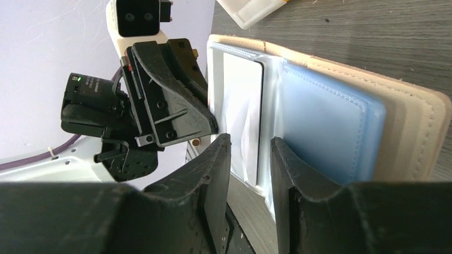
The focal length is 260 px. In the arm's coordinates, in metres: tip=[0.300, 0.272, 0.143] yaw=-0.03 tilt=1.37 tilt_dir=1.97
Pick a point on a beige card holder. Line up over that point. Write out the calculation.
Beige card holder: at (418, 106)
Spot straight below the gripper: (259, 140)
Offset right in the picture ≈ 0.086 m
Offset up in the picture ≈ 0.004 m
Picture right, in the arm's axes = (cos(yaw), sin(yaw)) = (cos(-0.03), sin(-0.03)) = (1.000, -0.030)
Picture up, in the arm's axes = (-sin(yaw), cos(yaw)) = (0.030, 1.000)
Move = offset right × picture right + offset up × picture up = 0.086 × (1.000, -0.030) + 0.004 × (0.030, 1.000) = (0.086, 0.001) m
New position = tip + move = (0.300, 0.272) + (0.086, 0.001) = (0.386, 0.273) m
Distance to move = √(0.086² + 0.001²) = 0.086 m
Lined up to begin with (within 0.02 m)? 0.086 ≥ 0.02, so no
